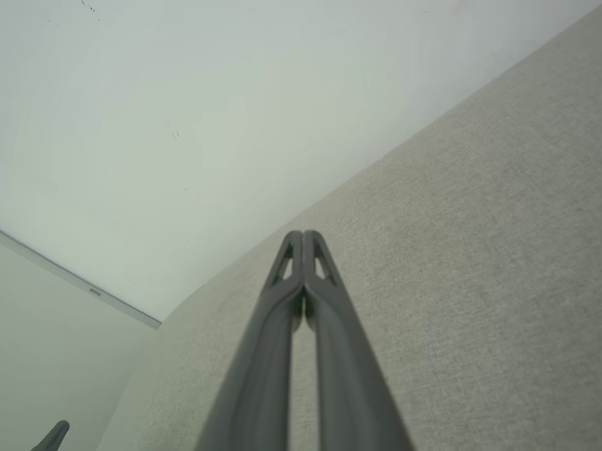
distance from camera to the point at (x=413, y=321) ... 22.6 cm
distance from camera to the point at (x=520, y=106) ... 29.4 cm
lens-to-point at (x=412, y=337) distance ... 21.8 cm
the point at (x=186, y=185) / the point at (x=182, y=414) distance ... 50.4 cm
